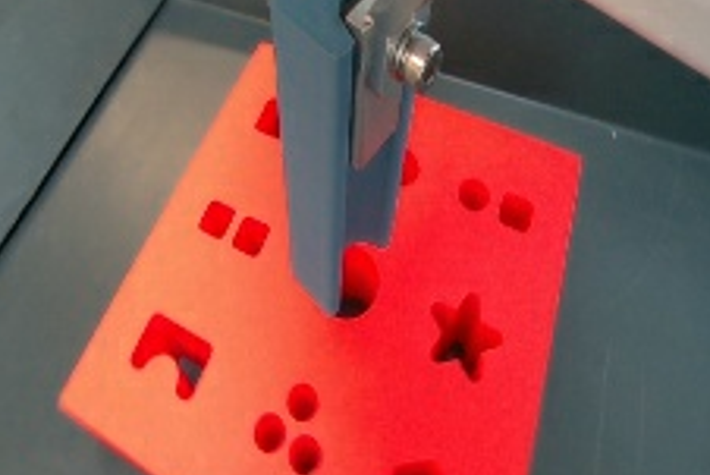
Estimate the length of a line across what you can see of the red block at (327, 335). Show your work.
Real size ≈ 22.7 cm
Endpoints: (134, 268), (537, 409)
Size in pixels = √((537 - 134)² + (409 - 268)²) = 427 px
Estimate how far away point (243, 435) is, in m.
0.24
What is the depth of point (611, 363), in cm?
29.3
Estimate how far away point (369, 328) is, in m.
0.26
